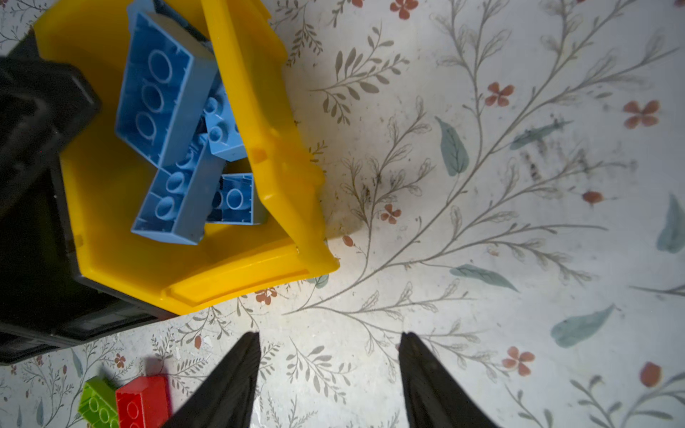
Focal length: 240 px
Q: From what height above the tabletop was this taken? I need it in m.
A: about 0.160m
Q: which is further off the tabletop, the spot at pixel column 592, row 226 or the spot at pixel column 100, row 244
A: the spot at pixel column 100, row 244
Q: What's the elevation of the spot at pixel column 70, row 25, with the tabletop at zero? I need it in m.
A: about 0.075m
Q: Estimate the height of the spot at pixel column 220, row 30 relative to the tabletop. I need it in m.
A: about 0.076m
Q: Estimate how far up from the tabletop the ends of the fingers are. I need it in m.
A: about 0.069m
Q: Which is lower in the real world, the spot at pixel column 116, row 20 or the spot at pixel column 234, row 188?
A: the spot at pixel column 234, row 188
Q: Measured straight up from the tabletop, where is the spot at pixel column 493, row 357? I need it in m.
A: about 0.000m
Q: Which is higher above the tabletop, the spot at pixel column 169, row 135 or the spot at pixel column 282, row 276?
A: the spot at pixel column 169, row 135
